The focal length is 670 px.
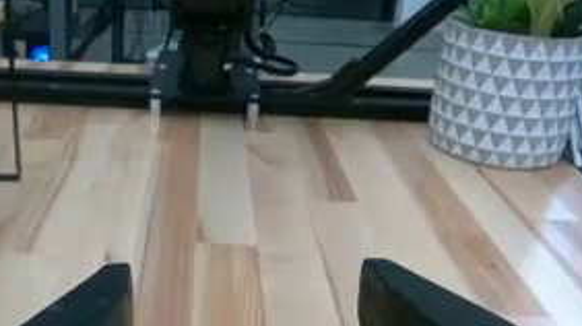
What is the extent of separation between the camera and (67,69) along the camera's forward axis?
83.9cm

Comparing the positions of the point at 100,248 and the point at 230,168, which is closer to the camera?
the point at 100,248

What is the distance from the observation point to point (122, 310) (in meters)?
0.087

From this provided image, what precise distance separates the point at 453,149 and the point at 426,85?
0.465 feet

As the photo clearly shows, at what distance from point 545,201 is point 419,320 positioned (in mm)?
560

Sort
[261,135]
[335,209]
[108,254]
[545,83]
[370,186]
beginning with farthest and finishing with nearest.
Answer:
[261,135], [545,83], [370,186], [335,209], [108,254]

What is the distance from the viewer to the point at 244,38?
0.734 m

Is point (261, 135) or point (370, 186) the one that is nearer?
point (370, 186)

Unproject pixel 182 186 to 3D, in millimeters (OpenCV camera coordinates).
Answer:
(-92, 20, 555)

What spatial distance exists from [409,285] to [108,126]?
610mm

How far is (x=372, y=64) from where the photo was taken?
760 mm

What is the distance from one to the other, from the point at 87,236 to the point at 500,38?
15.95 inches

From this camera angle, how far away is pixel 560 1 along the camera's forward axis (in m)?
0.640

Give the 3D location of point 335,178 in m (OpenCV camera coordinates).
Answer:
(0.037, 0.014, 0.610)

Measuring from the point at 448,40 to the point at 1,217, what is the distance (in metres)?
0.450

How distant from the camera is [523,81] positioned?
0.641 meters

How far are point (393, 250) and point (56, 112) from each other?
397mm

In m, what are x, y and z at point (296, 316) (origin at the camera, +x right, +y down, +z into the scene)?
(0.002, 0.092, 0.404)

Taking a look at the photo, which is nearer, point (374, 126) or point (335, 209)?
point (335, 209)

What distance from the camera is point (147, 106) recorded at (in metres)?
0.738

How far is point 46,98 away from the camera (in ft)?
2.374

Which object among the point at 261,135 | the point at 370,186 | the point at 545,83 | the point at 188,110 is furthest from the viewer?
the point at 188,110

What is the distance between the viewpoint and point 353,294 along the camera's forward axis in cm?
43.7
